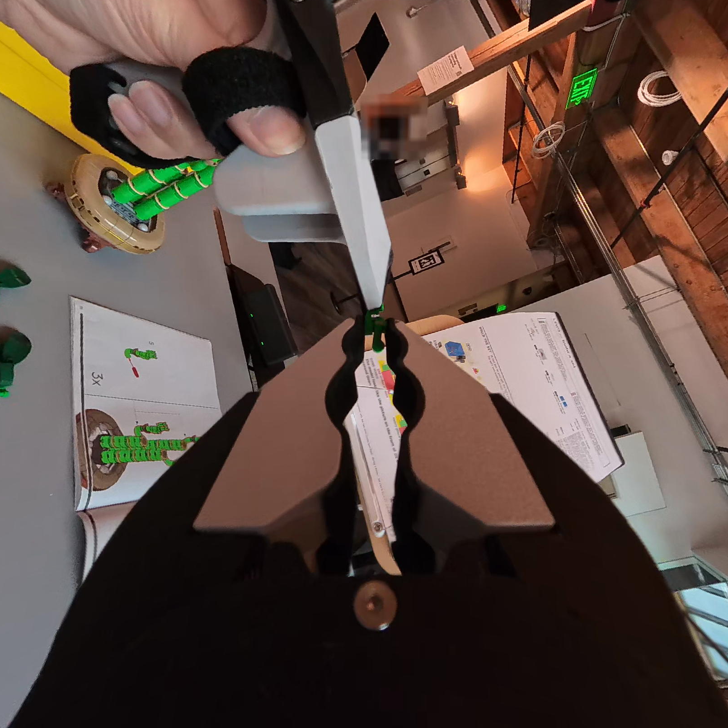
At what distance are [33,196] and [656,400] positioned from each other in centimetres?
501.0

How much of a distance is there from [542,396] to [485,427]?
1.723 feet

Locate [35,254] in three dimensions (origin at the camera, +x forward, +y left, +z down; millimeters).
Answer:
(340, 295, -99)

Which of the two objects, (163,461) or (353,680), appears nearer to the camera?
(353,680)

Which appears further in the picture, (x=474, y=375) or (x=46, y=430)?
(x=474, y=375)

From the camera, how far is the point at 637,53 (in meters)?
3.167

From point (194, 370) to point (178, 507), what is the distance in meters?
0.442

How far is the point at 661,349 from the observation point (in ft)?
11.861

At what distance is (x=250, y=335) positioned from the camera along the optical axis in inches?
24.64

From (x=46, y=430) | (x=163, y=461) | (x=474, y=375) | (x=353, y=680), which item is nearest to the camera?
(x=353, y=680)

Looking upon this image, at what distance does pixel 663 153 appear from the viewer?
9.972 feet

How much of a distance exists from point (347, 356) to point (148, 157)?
14.6 cm

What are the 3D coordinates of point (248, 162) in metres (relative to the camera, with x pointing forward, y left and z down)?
(0.133, 0.042, -0.074)

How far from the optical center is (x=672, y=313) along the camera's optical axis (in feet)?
12.865

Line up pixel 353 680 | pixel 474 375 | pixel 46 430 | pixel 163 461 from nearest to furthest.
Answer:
pixel 353 680, pixel 46 430, pixel 163 461, pixel 474 375

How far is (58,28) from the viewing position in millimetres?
134

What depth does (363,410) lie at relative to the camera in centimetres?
52.6

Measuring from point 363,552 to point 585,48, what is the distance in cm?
434.3

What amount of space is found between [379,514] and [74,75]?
0.481 metres

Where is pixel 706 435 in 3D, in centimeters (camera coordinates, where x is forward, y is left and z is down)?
(344.5, -337.8, 71.1)

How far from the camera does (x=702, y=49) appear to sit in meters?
2.438

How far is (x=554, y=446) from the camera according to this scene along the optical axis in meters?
0.078
